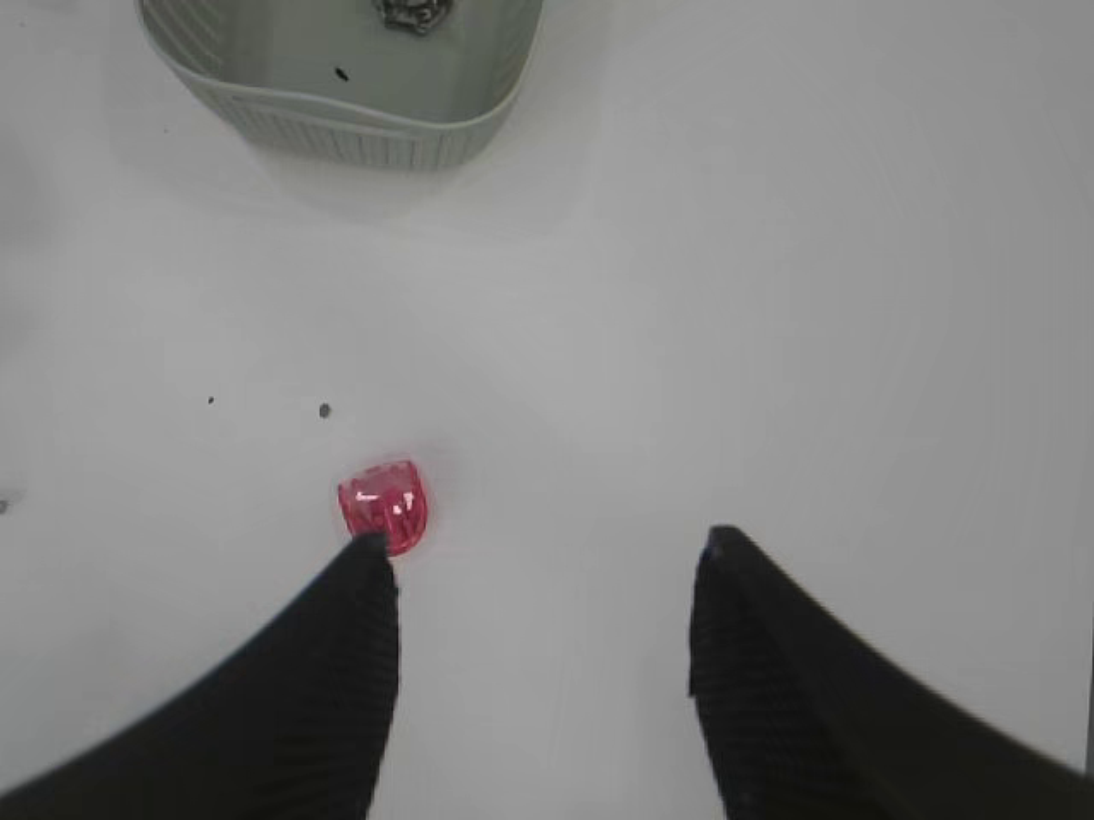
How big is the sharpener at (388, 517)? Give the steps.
Actual span: about 4.1 cm
Endpoints: (372, 466), (401, 554)
Apparent span = sqrt((401 - 372)^2 + (554 - 466)^2) = 93 px
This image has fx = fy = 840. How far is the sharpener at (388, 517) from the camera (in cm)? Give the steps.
Distance from the camera = focal length * actual span / apparent span = 840 * 4.1 / 93 = 37.0 cm
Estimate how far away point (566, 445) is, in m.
0.409
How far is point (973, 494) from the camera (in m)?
0.439
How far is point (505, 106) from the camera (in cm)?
32.9
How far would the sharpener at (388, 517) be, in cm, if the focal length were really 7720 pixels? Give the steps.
Distance from the camera = focal length * actual span / apparent span = 7720 * 4.1 / 93 = 340.3 cm
